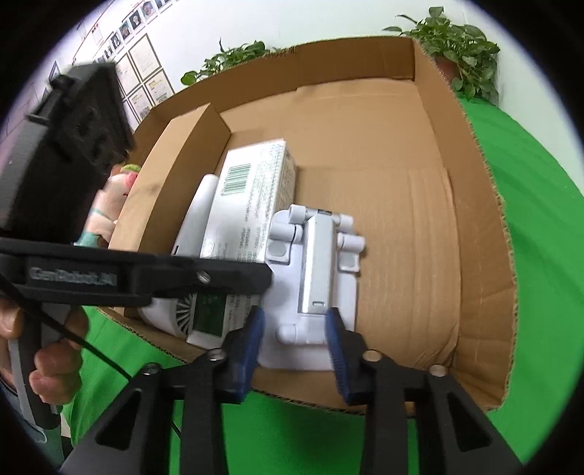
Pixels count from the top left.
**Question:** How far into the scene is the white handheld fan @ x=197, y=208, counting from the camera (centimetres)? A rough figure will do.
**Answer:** 21 centimeters

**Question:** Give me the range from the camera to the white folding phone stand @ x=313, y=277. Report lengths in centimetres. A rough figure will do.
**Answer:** 13 centimeters

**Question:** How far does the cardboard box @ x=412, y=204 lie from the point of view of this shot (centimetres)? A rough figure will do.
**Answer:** 17 centimeters

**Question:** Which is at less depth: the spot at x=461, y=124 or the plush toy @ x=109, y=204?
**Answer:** the spot at x=461, y=124

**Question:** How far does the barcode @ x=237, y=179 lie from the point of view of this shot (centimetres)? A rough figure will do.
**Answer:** 20 centimeters

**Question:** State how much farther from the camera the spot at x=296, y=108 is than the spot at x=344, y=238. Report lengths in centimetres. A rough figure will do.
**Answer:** 12 centimeters

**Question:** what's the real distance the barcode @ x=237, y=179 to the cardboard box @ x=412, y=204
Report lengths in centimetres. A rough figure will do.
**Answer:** 16 centimeters

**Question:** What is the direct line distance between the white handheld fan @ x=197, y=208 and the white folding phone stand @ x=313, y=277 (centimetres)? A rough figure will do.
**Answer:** 15 centimeters

